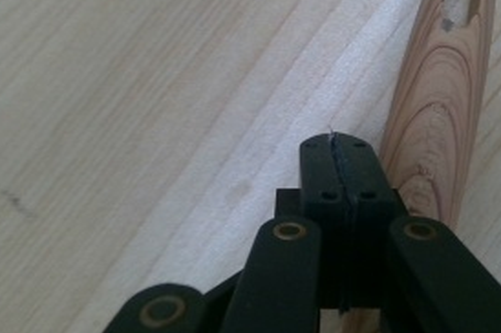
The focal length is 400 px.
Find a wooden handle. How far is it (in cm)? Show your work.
Position in the image: (428, 136)
Endpoints: (403, 68), (483, 85)
Span in pixels = √((483 - 403)² + (85 - 68)²) = 82 px
Physical span ≈ 2.2 cm
Depth = focal length × physical span / span in pixels = 400 × 2.2 / 82 = 10.7 cm
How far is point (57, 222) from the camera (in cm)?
13.2
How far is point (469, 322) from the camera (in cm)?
5.0
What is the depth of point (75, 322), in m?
0.130
